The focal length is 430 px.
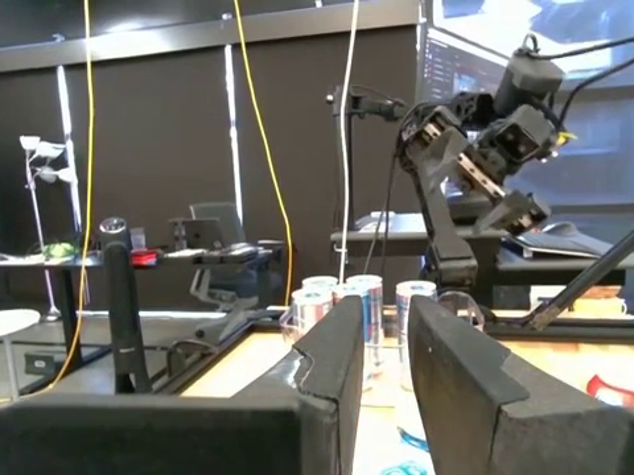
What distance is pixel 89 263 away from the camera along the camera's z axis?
216.7cm

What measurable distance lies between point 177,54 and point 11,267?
6.078 ft

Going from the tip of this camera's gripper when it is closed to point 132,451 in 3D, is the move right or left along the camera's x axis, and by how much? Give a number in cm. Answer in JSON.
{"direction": "left", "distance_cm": 3.0}

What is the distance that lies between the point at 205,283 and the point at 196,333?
414 millimetres

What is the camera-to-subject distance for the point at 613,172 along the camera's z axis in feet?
9.36

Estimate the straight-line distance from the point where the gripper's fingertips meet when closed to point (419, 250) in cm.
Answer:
96.6

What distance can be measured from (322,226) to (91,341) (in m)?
1.71

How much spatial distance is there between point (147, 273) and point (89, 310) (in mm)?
695

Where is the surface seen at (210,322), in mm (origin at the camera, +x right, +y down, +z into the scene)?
(-822, 662, 3350)

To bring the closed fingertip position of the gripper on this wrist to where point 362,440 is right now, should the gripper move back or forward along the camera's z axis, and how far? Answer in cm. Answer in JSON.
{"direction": "forward", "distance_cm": 34.1}

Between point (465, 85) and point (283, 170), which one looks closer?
point (465, 85)

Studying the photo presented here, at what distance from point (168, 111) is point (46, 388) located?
2014mm

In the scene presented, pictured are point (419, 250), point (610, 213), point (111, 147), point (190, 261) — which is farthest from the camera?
point (111, 147)

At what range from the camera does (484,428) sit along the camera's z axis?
0.192 ft

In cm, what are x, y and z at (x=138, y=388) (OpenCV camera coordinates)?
(-86.5, 73.3, 209.0)

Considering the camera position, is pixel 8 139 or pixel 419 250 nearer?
pixel 419 250

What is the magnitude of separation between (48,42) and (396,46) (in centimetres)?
268.4

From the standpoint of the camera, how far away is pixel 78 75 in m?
3.38

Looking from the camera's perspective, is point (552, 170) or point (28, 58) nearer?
point (552, 170)

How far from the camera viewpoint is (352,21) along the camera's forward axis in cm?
291.4

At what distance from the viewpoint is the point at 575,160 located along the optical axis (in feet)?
9.51

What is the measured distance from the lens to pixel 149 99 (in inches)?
128.89

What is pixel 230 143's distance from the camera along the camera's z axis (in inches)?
125.40

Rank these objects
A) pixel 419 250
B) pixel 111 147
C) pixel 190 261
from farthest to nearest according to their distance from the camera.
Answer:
pixel 111 147, pixel 190 261, pixel 419 250

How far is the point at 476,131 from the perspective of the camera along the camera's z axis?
1.844 feet

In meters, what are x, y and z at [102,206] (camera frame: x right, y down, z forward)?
(-1.714, -0.248, 3.483)

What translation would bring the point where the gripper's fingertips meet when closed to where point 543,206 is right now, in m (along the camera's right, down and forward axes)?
(0.249, -0.056, 0.378)
